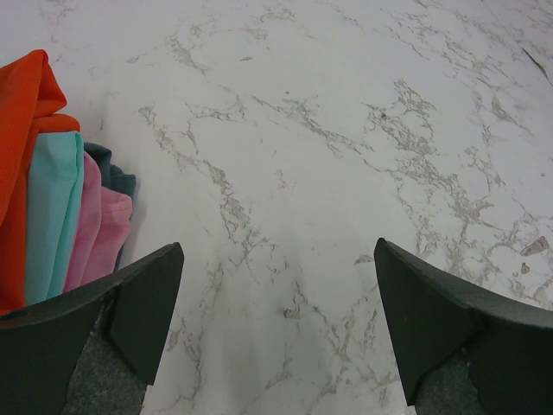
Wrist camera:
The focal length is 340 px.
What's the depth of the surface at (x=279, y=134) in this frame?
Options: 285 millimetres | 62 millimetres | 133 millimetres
285 millimetres
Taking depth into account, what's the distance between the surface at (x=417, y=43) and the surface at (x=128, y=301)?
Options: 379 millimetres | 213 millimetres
379 millimetres
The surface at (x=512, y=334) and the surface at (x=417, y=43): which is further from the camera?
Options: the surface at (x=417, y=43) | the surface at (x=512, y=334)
the surface at (x=417, y=43)
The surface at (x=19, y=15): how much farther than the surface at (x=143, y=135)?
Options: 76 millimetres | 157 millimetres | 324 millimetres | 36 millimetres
76 millimetres
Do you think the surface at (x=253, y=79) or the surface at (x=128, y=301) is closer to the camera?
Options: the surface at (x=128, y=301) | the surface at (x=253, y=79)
the surface at (x=128, y=301)
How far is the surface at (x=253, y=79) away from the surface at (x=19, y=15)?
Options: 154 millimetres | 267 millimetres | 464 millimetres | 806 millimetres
267 millimetres
